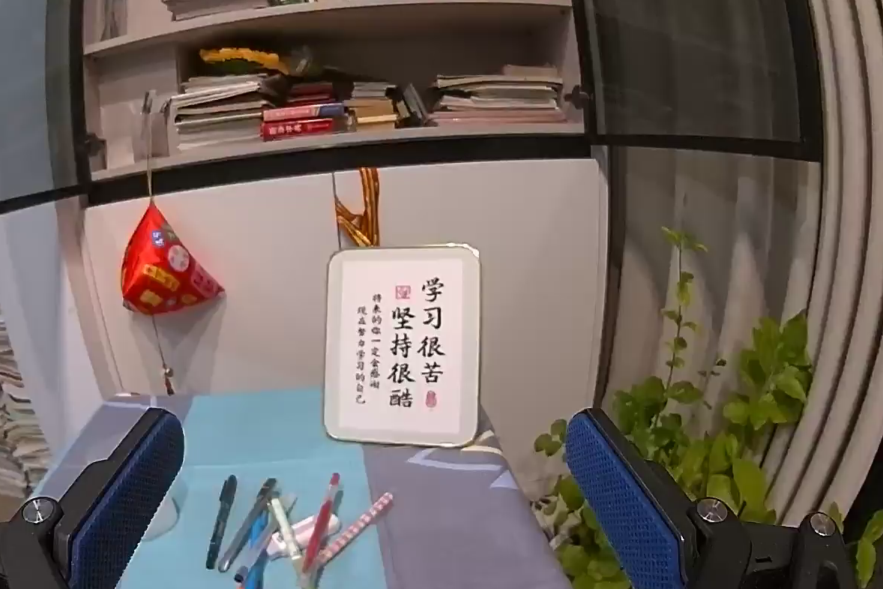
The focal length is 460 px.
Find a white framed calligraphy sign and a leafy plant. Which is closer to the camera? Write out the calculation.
White framed calligraphy sign: at (402, 311), depth ≈ 55.8 cm
Leafy plant: at (719, 464), depth ≈ 47.3 cm
Comparison: 47.3 < 55.8
Closer: leafy plant
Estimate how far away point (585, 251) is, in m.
0.873
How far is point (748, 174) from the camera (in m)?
0.504
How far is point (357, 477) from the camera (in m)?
0.484
